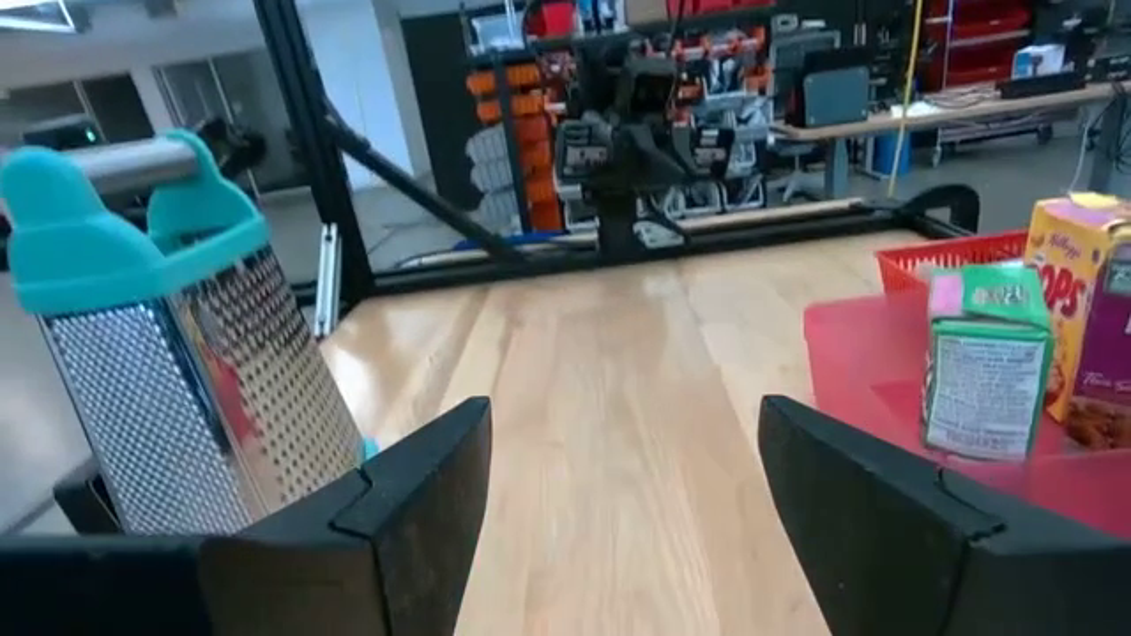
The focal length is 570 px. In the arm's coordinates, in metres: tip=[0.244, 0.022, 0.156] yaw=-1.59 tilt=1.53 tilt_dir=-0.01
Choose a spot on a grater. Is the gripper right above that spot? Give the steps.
Grater: pixel (197, 336)
Spot straight below the gripper: below the image
Gap right in the image ≈ -0.201 m
Gap up in the image ≈ 0.161 m
Image right, in the arm's axes = (cos(yaw), sin(yaw)) = (cos(-1.59), sin(-1.59)) = (-0.019, -1.000)
Image up, in the arm's axes = (-sin(yaw), cos(yaw)) = (1.000, -0.019)
Move = gap right · image right + gap up · image up = -0.201 · (-0.019, -1.000) + 0.161 · (1.000, -0.019) = (0.165, 0.198) m
Goal = tip + move = (0.244, 0.022) + (0.165, 0.198) = (0.409, 0.220) m
Distance to move = √(0.165² + 0.198²) = 0.258 m
Lined up (within 0.02 m)? 0.258 ≥ 0.02, so no
